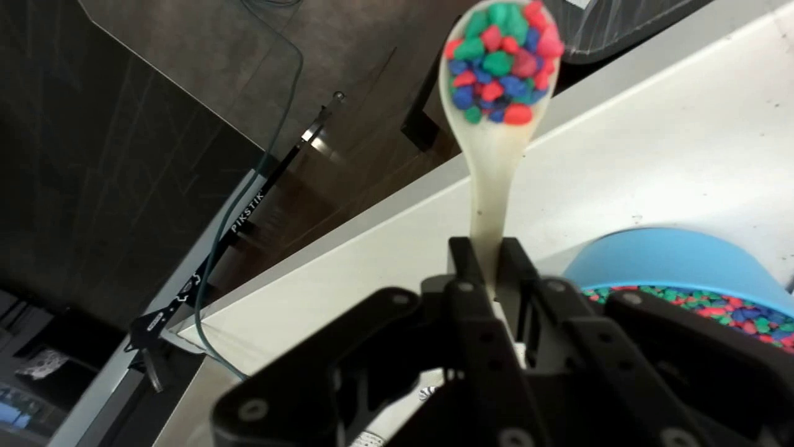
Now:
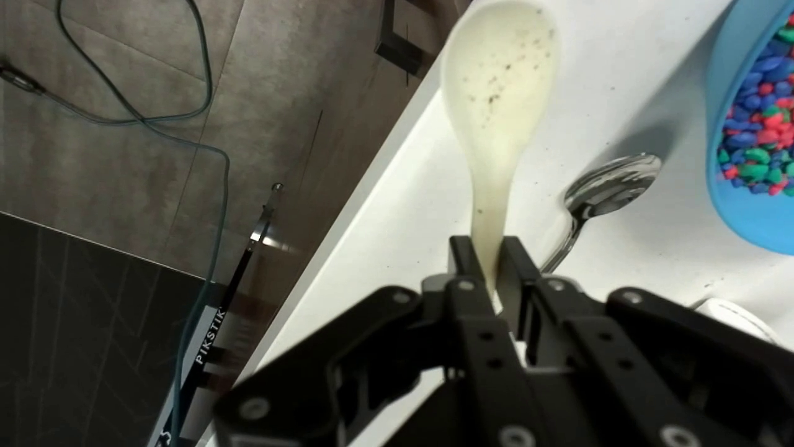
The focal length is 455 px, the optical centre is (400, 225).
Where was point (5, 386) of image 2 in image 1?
[79, 167]
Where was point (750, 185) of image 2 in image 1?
hidden
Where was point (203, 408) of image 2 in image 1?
[228, 266]
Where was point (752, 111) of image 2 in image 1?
hidden
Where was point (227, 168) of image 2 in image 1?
[301, 62]
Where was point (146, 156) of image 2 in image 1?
[234, 26]
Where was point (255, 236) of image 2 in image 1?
[308, 134]
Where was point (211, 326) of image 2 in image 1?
[249, 204]
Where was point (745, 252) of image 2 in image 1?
hidden
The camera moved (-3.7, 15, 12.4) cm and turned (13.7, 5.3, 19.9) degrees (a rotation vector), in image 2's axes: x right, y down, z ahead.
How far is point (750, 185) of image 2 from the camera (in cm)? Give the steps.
In image 1: hidden, so can't triangulate
Depth ≈ 22.8 cm
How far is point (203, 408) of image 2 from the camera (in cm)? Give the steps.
In image 1: (228, 266)
Lens distortion: small
Without the rotation = (228, 266) rotated by (-13.7, -5.3, -19.9) degrees = (212, 454)
Parallax in y = 454 − 408 = 46 px
Pixels from centre = 454 − 225 = 229 px
Depth = (focal length × move down − pixels from centre × move ahead) ÷ parallax = (455 × 15 − 229 × 12.4) ÷ 46 = (6825 − 2839.6) ÷ 46 = 3985.4 ÷ 46 = 86.6 cm
